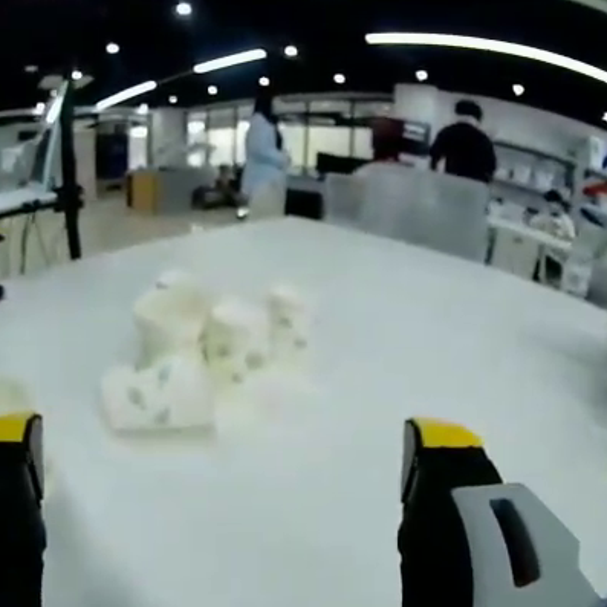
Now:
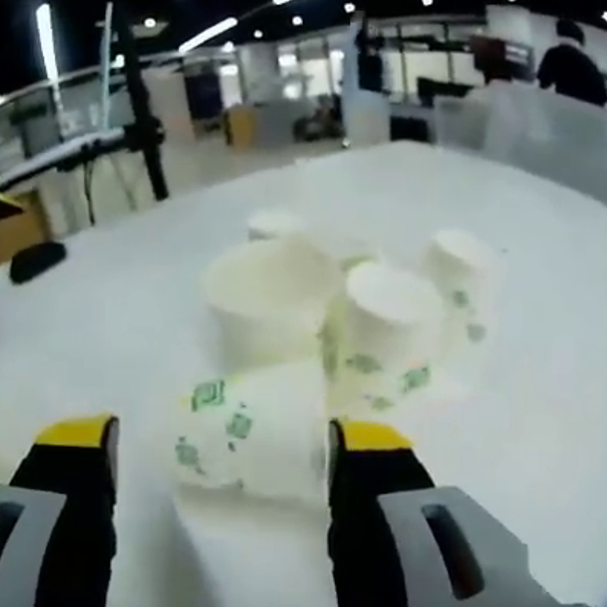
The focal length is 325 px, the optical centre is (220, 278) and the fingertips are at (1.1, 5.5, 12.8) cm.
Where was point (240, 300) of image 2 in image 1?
[158, 318]
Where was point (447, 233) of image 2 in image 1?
[293, 285]
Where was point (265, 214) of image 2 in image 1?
[171, 275]
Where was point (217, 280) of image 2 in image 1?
[145, 308]
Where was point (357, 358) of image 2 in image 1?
[218, 349]
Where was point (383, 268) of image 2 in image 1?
[235, 301]
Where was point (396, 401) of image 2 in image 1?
[244, 377]
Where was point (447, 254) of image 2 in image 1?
[277, 296]
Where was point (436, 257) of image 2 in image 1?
[271, 297]
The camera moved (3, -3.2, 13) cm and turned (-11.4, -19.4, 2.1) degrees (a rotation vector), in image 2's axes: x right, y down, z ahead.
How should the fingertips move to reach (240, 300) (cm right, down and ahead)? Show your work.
In image 1: (158, 318)
Lens distortion: small
With the camera's turn undone = (158, 318) rotated by (11.4, 19.4, -2.1) degrees = (270, 253)
Parallax in y = 253 - 300 = -47 px
Pixels from centre = 253 - 278 = -25 px
Depth = (focal length * move down - pixels from centre * move ahead) / parallax = (325 * (-3.2) - (-25) * 13) / (-47) = (-1040 - (-325)) / (-47) = -715 / (-47) = 15.2 cm
Right of the camera = (x - centre x) * depth / focal length = (240 - 220) * 15.2 / 325 = 0.9 cm
Down from the camera = (y - centre y) * depth / focal length = (300 - 278) * 15.2 / 325 = 1.0 cm
From the fingertips = (right, down, depth) - fingertips = (0.9, 1.0, 15.2) - (1.1, 5.5, 12.8) = (-0.2, -4.5, 2.4) cm
Between the fingers? no
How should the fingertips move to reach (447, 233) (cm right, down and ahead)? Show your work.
In image 1: (293, 285)
Lens distortion: too large to triangulate
Estimated depth ≈ 16.5 cm
Right of the camera ≈ 14.1 cm
Down from the camera ≈ -2.8 cm
From the fingertips = (right, down, depth) - fingertips = (14.1, -2.8, 16.5) - (1.1, 5.5, 12.8) = (13.0, -8.3, 3.7) cm
Between the fingers? no
